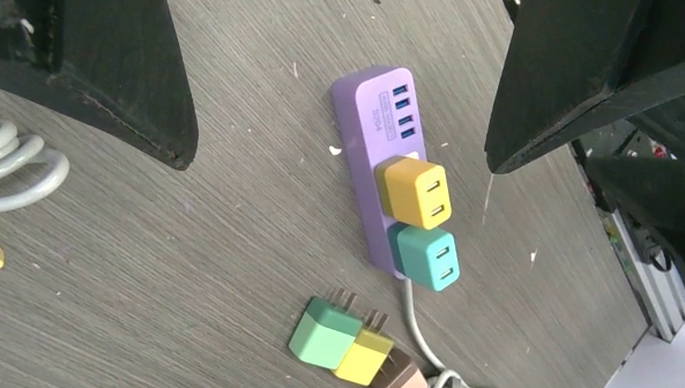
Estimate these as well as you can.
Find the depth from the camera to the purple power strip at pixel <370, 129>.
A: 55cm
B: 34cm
B
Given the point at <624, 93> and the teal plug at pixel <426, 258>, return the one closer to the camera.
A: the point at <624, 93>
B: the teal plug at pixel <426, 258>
A
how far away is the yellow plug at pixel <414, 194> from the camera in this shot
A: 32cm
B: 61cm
A
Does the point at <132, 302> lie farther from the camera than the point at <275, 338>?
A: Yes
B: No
B
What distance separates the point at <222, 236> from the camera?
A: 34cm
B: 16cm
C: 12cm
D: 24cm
A
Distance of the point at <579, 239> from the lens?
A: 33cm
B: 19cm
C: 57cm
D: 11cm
C
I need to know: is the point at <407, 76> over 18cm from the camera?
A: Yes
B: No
A
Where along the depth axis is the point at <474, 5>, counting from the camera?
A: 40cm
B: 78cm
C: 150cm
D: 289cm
A
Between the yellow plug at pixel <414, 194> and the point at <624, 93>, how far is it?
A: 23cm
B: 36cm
A
